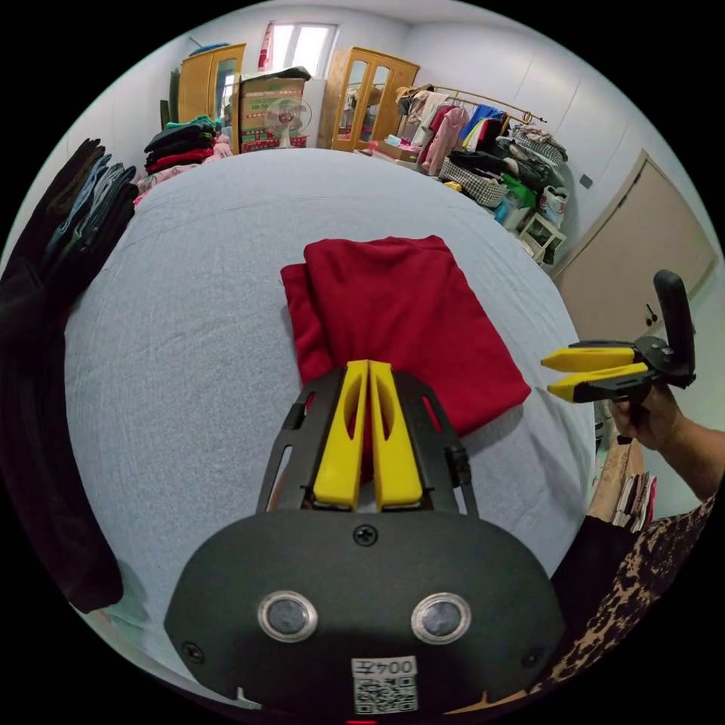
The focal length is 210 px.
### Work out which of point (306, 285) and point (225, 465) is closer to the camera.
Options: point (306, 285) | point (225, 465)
point (225, 465)

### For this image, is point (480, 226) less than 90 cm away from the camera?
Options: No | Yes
Yes

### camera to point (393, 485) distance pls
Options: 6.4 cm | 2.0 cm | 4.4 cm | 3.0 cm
6.4 cm

